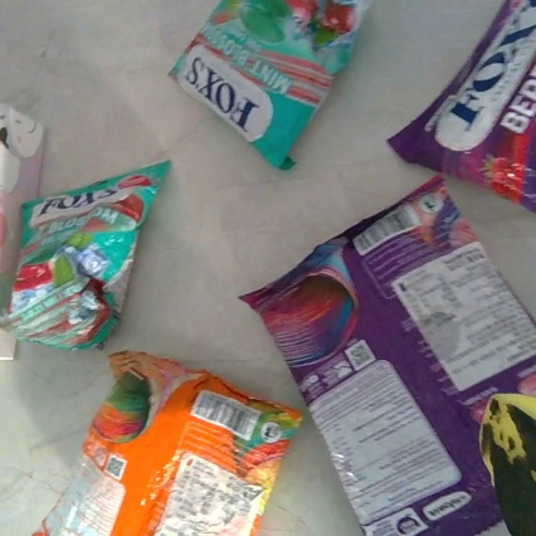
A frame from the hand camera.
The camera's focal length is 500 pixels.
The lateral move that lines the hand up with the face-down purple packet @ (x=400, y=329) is 0.085m right.
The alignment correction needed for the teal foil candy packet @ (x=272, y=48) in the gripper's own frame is 0.025m right and 0.041m up.
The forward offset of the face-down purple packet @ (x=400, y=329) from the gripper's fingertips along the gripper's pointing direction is 0.134m.
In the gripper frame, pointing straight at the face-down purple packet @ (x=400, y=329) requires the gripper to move down.
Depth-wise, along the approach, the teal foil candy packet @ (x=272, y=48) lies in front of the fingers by 0.262m.
